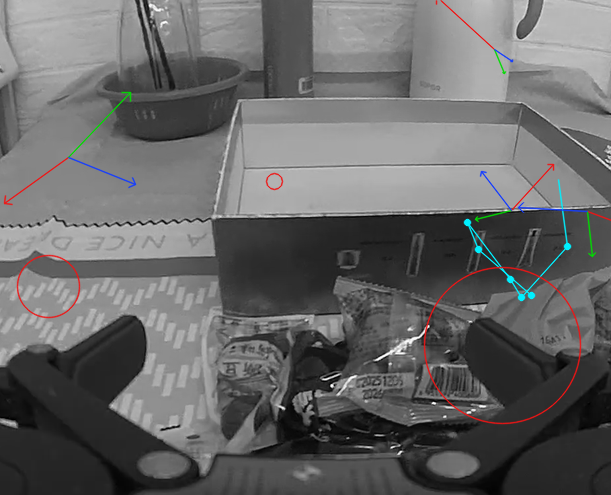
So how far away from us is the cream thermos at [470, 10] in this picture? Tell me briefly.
The cream thermos at [470, 10] sits about 20.1 inches away.

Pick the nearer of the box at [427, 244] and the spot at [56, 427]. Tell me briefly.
The closer one is the spot at [56, 427].

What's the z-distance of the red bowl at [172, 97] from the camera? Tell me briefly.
Approximately 18.6 inches.

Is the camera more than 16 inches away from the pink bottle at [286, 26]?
Yes

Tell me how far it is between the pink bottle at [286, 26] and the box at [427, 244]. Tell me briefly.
Close to 15.2 inches.

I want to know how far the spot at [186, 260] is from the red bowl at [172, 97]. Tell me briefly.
Somewhere around 8.5 inches.

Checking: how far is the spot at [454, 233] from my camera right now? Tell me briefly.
About 10.4 inches.

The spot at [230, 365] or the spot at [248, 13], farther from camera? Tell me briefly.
The spot at [248, 13].

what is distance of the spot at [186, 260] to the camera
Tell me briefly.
13.4 inches, roughly.

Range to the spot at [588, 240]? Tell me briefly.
The spot at [588, 240] sits about 10.8 inches away.

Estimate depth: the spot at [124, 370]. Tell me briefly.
Depth: 4.8 inches.

